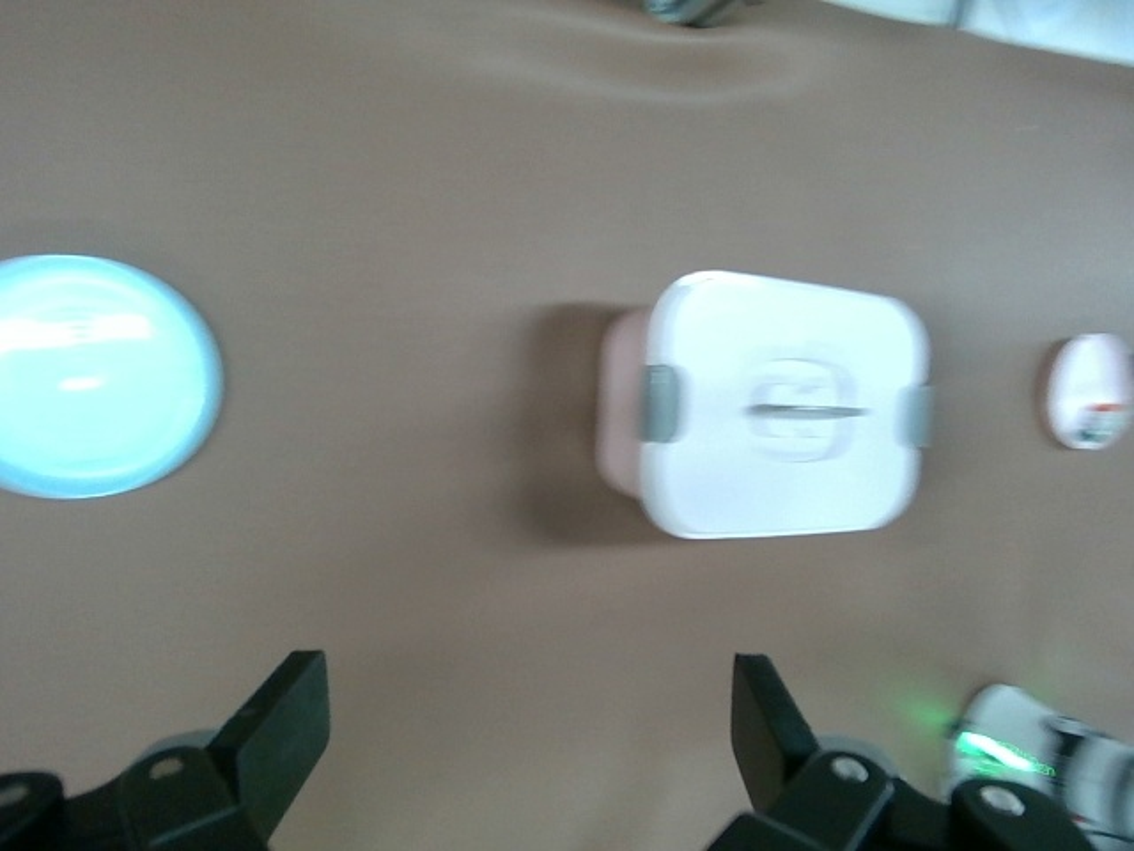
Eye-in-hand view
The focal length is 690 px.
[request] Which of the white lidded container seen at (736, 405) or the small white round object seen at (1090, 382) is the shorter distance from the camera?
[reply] the white lidded container
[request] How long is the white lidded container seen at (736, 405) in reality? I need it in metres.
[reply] 0.349 m
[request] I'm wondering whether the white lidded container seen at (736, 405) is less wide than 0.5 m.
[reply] yep
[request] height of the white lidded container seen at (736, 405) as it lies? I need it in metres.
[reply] 0.156 m
